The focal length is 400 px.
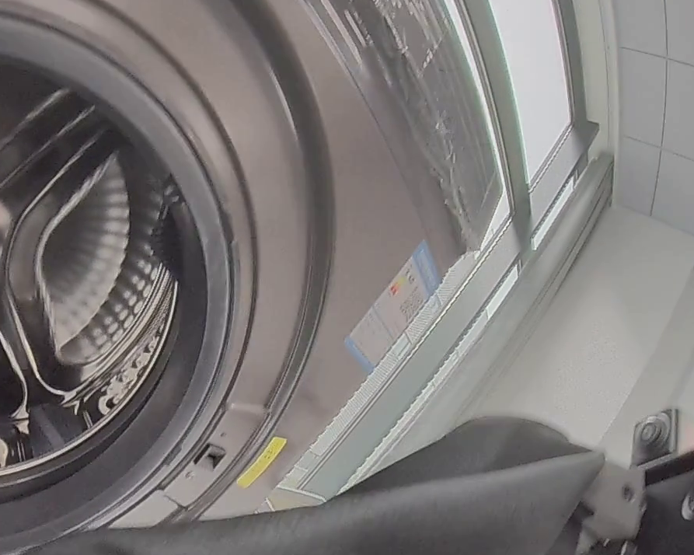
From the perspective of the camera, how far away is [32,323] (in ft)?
1.261

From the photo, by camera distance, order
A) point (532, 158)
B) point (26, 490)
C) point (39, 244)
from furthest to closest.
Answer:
1. point (532, 158)
2. point (39, 244)
3. point (26, 490)

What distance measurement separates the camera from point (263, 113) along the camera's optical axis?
0.731ft

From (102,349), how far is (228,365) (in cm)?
33.5

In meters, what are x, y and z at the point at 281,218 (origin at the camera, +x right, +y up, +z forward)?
(-0.039, 0.037, 0.254)

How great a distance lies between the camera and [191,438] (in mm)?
252

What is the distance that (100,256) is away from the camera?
1.471 feet

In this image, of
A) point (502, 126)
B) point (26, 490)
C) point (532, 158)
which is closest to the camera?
point (26, 490)

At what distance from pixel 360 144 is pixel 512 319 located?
215.1cm

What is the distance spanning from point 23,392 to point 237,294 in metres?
0.391

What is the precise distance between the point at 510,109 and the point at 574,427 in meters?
1.632

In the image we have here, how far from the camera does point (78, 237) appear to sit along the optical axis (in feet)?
1.359

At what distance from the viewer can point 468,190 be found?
1.177ft

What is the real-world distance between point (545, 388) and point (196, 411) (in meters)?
2.400

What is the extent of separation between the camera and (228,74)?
203 mm

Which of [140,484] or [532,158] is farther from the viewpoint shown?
[532,158]

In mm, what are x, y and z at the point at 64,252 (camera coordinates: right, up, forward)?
(-319, 48, 403)

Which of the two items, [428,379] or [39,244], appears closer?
[39,244]

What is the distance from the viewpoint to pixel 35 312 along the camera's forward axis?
0.383m

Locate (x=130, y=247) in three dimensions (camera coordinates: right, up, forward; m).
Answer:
(-0.271, 0.051, 0.481)

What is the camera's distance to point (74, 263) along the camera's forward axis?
1.370 feet

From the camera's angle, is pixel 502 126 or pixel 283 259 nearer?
pixel 283 259

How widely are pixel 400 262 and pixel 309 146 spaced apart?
0.129 meters
